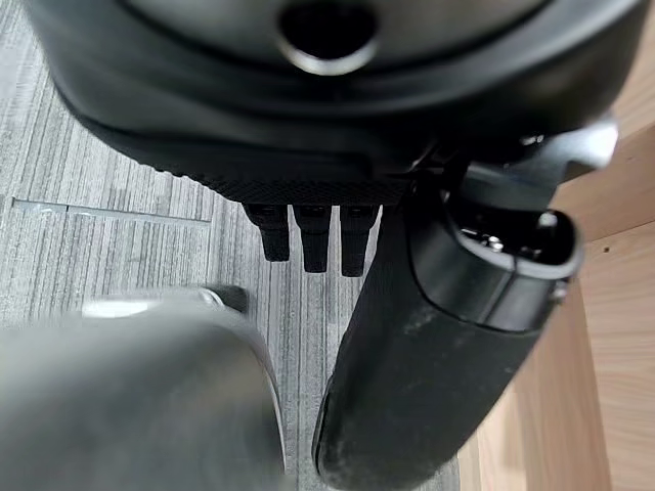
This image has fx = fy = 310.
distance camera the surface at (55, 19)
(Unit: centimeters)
4.0 centimeters

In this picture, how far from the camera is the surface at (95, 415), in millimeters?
104 millimeters

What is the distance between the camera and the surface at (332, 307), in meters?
0.613 meters

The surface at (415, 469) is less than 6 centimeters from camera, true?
No

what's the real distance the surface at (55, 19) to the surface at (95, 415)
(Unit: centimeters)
11.5 centimeters

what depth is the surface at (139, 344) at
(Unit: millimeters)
104 millimeters

